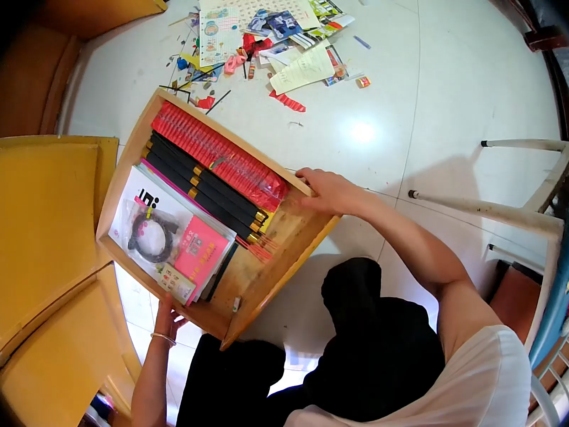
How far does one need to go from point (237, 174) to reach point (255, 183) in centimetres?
4.0

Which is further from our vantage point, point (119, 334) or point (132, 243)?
point (119, 334)

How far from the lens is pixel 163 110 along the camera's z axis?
0.376 meters

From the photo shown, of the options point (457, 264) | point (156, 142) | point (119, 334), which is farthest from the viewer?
point (119, 334)

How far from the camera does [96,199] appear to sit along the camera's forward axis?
413 mm

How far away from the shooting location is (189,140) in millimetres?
388

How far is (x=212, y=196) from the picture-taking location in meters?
0.434

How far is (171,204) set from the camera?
1.420 feet

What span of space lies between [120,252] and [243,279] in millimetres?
337

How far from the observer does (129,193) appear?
1.378ft

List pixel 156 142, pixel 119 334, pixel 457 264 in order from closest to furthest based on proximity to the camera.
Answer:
1. pixel 457 264
2. pixel 156 142
3. pixel 119 334

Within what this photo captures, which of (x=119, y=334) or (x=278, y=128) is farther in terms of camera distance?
(x=119, y=334)

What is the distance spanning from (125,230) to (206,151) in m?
0.286

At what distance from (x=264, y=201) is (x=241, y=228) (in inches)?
3.25

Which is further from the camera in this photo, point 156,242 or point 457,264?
point 156,242

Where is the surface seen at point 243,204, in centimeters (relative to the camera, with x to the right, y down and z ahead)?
(-8.3, -1.9, 43.7)

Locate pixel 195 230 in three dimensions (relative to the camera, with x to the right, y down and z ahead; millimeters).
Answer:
(-189, 35, 437)

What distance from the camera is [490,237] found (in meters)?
0.482

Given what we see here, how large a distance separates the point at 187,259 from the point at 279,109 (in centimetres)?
38.5

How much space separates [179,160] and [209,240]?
185 millimetres

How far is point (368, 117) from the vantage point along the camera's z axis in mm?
428

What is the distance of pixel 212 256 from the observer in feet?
1.470

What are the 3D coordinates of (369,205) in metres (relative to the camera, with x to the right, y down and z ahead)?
(0.123, -0.013, 0.301)
